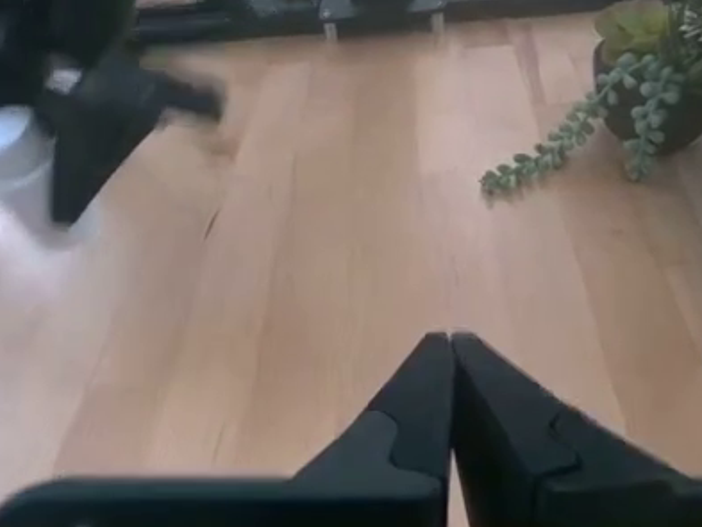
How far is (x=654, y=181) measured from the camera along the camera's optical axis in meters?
0.38

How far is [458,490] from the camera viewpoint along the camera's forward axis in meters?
0.26

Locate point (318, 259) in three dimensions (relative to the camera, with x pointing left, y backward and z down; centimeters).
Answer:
(2.0, -37.3, -0.2)

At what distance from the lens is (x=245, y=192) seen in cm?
43.4

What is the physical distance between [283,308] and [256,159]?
6.22 inches

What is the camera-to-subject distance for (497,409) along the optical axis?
2.91 inches

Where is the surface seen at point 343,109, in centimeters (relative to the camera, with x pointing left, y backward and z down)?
(0.5, -49.5, -13.0)

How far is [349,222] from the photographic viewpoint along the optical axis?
15.51 inches

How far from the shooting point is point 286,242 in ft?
1.28

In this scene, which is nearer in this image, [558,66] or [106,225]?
[106,225]

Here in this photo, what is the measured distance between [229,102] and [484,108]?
224 mm

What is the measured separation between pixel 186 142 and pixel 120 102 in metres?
0.23

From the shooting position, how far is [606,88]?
37.2cm

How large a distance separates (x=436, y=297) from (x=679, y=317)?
0.13 metres

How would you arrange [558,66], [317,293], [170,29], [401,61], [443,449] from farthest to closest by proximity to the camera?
[170,29], [401,61], [558,66], [317,293], [443,449]

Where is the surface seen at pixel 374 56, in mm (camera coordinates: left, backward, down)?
(-23, -555, -197)

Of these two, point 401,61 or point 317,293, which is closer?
point 317,293

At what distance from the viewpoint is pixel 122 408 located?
31.7cm

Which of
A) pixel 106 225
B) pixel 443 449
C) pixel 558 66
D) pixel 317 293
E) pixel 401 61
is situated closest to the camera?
pixel 443 449

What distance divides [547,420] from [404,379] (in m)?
0.02

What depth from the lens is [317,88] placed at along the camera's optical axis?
526 millimetres

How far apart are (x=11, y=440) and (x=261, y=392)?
0.433ft

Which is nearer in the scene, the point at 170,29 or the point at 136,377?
the point at 136,377
